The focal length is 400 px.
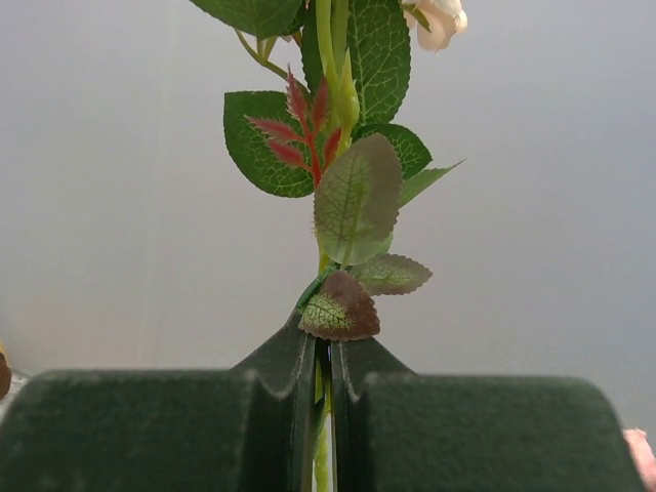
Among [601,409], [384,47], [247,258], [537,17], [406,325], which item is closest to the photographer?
[601,409]

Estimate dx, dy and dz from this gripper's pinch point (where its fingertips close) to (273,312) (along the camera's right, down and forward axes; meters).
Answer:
(-0.081, 0.073, 0.453)

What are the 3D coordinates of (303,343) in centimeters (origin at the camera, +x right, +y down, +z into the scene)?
(-0.6, 2.2, 9.6)

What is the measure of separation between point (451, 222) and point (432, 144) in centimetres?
10.0

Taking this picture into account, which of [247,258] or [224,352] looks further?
[224,352]

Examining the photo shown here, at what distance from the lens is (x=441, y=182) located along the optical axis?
496 mm

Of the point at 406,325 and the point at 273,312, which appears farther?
the point at 273,312

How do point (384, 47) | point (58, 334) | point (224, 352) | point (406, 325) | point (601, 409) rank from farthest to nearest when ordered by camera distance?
point (58, 334) → point (224, 352) → point (406, 325) → point (384, 47) → point (601, 409)

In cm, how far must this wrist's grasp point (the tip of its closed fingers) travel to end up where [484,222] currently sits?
40.0

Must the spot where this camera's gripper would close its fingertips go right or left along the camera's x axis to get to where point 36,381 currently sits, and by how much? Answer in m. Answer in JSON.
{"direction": "left", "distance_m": 0.024}

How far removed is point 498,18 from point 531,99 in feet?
0.312

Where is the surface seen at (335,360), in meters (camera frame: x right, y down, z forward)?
(0.002, 0.024, 0.086)

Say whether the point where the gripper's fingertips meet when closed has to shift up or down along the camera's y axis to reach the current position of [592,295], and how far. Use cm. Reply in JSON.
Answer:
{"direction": "down", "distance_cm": 3.5}

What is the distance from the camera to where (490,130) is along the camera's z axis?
468mm

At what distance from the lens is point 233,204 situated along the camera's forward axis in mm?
577

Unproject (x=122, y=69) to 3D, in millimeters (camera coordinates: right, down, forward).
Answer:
(-293, -258, 567)

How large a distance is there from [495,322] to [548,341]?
0.069 metres

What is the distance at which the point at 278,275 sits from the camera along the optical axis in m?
0.585

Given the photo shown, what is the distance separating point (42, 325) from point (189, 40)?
57.6cm

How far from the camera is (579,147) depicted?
448mm

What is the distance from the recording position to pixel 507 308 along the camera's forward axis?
51.0 cm

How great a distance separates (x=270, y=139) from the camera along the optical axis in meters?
0.125

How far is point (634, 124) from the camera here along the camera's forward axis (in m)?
0.429

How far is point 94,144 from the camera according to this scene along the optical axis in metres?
0.611

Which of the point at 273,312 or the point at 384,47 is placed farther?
the point at 273,312

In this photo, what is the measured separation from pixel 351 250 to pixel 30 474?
0.281ft

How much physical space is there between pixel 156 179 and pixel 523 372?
582mm
